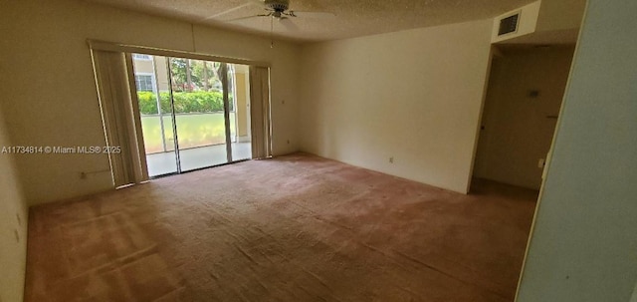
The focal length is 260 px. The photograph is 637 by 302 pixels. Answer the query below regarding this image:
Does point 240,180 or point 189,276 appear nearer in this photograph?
point 189,276

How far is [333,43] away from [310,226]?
385 cm

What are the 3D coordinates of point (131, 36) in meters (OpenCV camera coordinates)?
(-2.62, -1.60, 3.63)

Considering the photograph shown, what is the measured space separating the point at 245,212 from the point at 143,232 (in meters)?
1.04

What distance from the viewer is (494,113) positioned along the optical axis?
4.51 metres

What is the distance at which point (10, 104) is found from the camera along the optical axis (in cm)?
293

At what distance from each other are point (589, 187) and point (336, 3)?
284 centimetres

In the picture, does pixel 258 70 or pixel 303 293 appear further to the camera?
pixel 258 70

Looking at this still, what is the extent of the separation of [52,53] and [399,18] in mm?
4341

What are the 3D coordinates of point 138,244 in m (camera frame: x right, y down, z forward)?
(-1.72, 0.90, 2.48)

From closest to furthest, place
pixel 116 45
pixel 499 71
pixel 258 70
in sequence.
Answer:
pixel 116 45, pixel 499 71, pixel 258 70

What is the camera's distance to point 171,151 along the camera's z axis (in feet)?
20.5

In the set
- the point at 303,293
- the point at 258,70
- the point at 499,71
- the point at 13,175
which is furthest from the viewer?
the point at 258,70

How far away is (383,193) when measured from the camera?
385cm

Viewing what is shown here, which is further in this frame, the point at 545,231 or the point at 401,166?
the point at 401,166

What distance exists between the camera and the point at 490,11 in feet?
10.1

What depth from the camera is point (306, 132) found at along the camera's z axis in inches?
245

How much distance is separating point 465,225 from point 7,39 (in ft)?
18.1

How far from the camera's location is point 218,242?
100 inches

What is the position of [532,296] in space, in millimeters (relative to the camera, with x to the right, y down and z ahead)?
(792, 537, 956)

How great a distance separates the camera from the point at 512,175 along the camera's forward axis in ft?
14.6

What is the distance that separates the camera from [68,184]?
3418 mm

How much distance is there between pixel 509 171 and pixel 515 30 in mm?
2562
